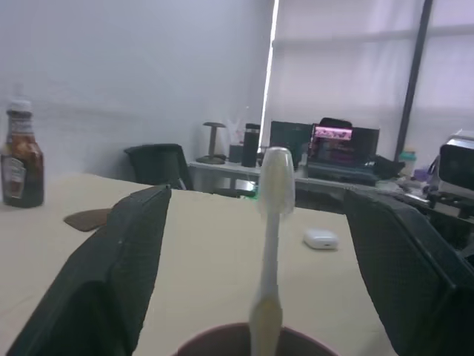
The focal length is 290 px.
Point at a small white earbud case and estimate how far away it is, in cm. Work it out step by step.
Position in the image: (320, 238)
Edge pixels: (303, 238), (337, 241)
Apparent span = √((337 - 303)² + (241 - 238)²) = 34 px
Actual span ≈ 5.9 cm
Depth = focal length · actual span / apparent span = 290 · 5.9 / 34 = 50.3 cm
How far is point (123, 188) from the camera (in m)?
0.797
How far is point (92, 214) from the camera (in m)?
0.561
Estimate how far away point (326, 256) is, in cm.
46.4
